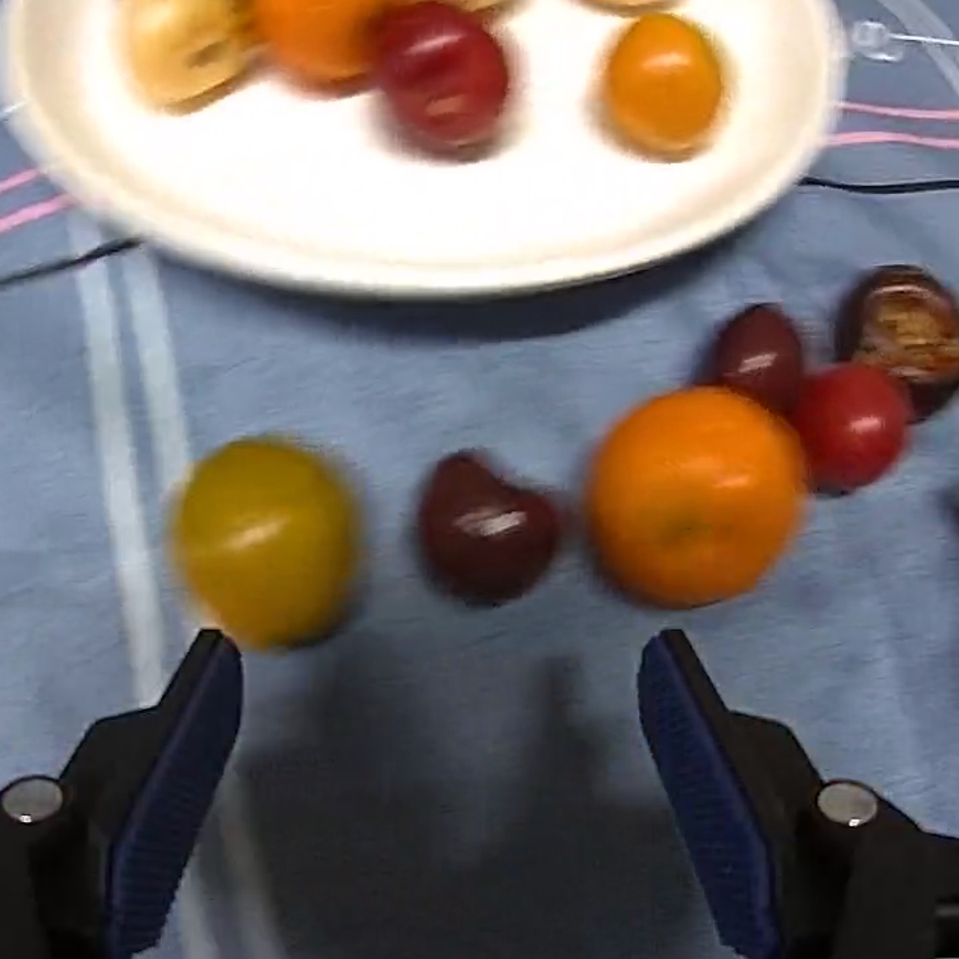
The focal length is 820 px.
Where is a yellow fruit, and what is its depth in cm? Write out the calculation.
Pixel: (263, 527)
Edges: (257, 439), (275, 647)
Size in the image = √((275 - 257)² + (647 - 439)²) = 209 px
Actual size ≈ 4.0 cm
Depth = focal length × actual size / size in the image = 820 × 4.0 / 209 = 15.7 cm
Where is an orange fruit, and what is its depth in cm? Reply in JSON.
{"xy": [699, 480], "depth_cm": 14.7}
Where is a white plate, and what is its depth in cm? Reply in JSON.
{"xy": [286, 186], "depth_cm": 20.4}
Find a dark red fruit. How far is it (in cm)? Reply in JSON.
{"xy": [440, 65], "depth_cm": 18.3}
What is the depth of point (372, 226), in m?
0.20
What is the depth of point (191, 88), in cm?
20.4
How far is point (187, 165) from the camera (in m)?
0.20
